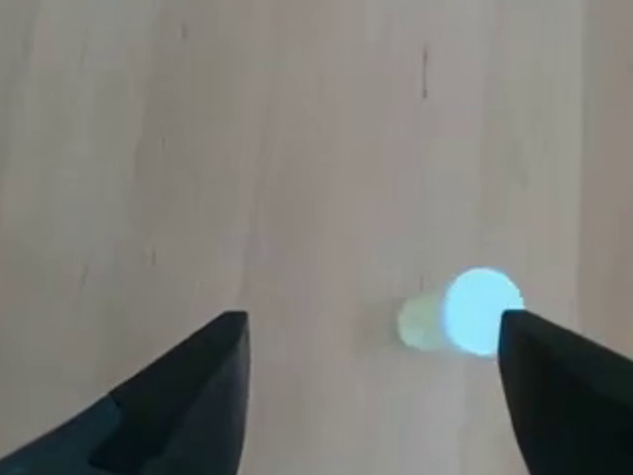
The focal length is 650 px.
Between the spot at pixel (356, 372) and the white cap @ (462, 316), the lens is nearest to the white cap @ (462, 316).
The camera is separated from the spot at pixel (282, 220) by 0.256 m.
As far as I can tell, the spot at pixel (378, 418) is 0.247 m from the camera.
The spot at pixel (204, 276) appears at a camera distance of 0.246 m.
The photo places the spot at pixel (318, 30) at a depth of 0.275 m.
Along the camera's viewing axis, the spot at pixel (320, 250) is 0.256 m out.
